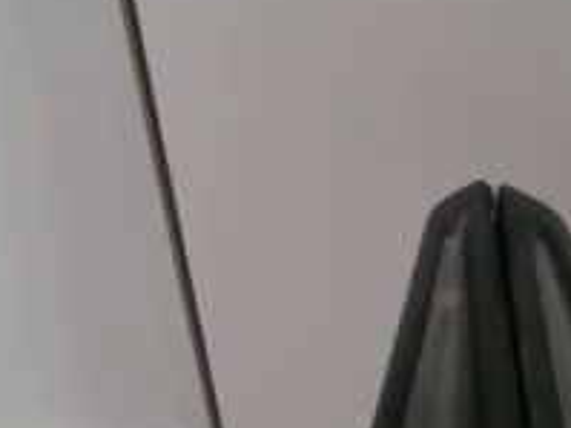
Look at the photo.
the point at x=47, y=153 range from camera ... 0.60m.
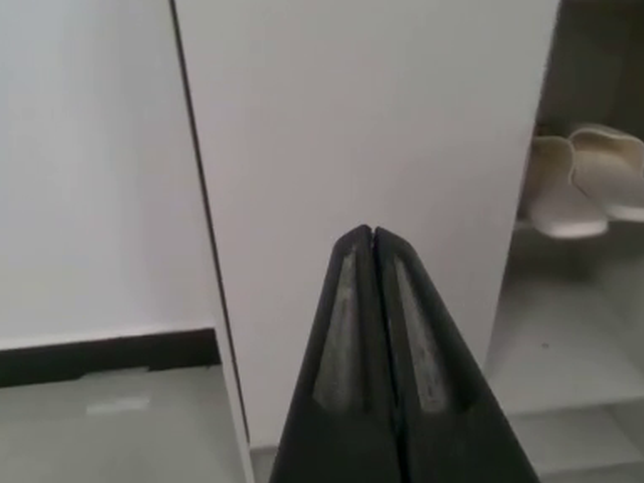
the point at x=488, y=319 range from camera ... 0.49m.
